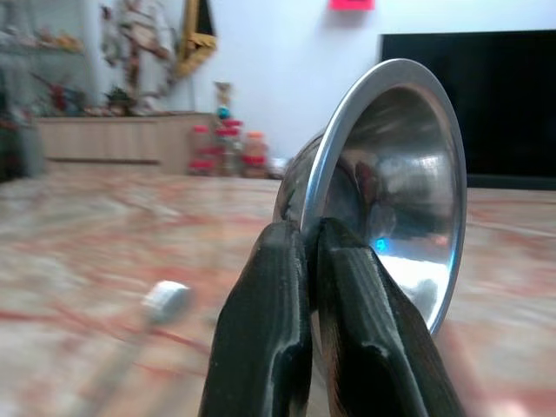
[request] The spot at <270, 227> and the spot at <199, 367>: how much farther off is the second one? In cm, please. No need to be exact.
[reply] around 20 cm
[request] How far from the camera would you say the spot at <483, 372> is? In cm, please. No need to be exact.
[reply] around 28 cm
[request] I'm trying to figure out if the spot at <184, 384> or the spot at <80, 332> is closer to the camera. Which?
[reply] the spot at <184, 384>
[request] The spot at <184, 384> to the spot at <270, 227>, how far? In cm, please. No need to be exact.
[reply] around 23 cm
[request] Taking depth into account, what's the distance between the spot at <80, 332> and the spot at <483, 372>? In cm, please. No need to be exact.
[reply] around 35 cm
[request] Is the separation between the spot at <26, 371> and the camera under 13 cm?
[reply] nope
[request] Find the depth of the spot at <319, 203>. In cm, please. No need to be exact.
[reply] around 9 cm
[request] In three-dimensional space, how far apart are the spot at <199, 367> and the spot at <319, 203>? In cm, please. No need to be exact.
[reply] around 25 cm
